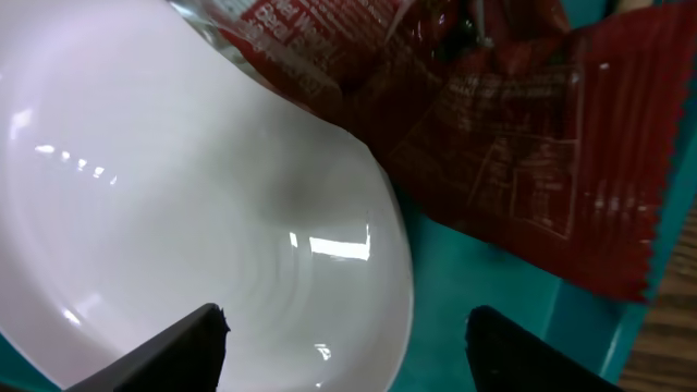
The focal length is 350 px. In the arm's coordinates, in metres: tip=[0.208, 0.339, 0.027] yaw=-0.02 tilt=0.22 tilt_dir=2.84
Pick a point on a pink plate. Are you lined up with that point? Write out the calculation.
Pink plate: pixel (163, 186)
Going straight down, the gripper lands at: (361, 272)
Offset right in the image ≈ -0.073 m
Offset up in the image ≈ 0.024 m
Image right, in the arm's axes = (cos(yaw), sin(yaw)) = (cos(-0.02), sin(-0.02)) = (1.000, -0.020)
Image up, in the arm's axes = (-sin(yaw), cos(yaw)) = (0.020, 1.000)
Move = offset right × image right + offset up × image up = -0.073 × (1.000, -0.020) + 0.024 × (0.020, 1.000) = (-0.073, 0.025) m
New position = tip + move = (0.208, 0.339) + (-0.073, 0.025) = (0.135, 0.364) m
Distance to move = √((-0.073)² + 0.025²) = 0.077 m
Lined up (within 0.02 m)? 0.077 ≥ 0.02, so no
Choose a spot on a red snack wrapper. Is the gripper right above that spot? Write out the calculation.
Red snack wrapper: pixel (523, 142)
Going straight down, the gripper lands at: (361, 272)
Offset right in the image ≈ 0.036 m
Offset up in the image ≈ 0.052 m
Image right, in the arm's axes = (cos(yaw), sin(yaw)) = (cos(-0.02), sin(-0.02)) = (1.000, -0.020)
Image up, in the arm's axes = (-sin(yaw), cos(yaw)) = (0.020, 1.000)
Move = offset right × image right + offset up × image up = 0.036 × (1.000, -0.020) + 0.052 × (0.020, 1.000) = (0.037, 0.051) m
New position = tip + move = (0.208, 0.339) + (0.037, 0.051) = (0.245, 0.390) m
Distance to move = √(0.037² + 0.051²) = 0.063 m
Lined up (within 0.02 m)? 0.063 ≥ 0.02, so no
